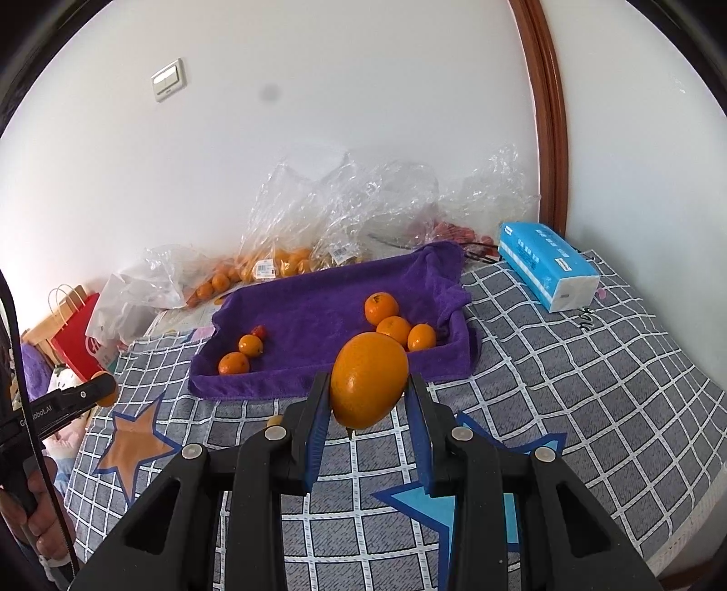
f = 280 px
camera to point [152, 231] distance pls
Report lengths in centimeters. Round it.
54 cm
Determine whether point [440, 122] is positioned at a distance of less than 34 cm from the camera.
no
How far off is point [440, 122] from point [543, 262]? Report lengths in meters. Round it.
0.36 m
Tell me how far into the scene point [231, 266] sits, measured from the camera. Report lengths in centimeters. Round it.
56 cm
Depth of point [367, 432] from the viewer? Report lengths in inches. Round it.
10 in
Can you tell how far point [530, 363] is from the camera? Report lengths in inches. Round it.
10 in
